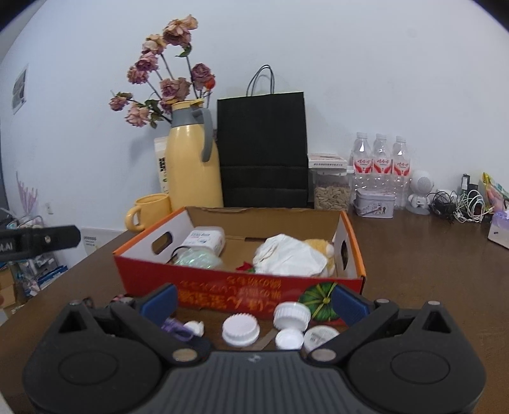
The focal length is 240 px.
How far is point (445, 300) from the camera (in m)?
0.25
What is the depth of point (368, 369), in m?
0.05
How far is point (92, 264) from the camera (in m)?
0.42
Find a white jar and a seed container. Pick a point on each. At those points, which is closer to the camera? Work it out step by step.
White jar: pixel (205, 239), depth ≈ 39.9 cm
Seed container: pixel (331, 187), depth ≈ 59.2 cm
Comparison: 39.9 < 59.2
Closer: white jar
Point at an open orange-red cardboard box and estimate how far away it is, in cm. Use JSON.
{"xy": [241, 290], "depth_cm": 25.7}
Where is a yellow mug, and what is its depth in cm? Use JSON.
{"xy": [148, 212], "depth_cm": 55.2}
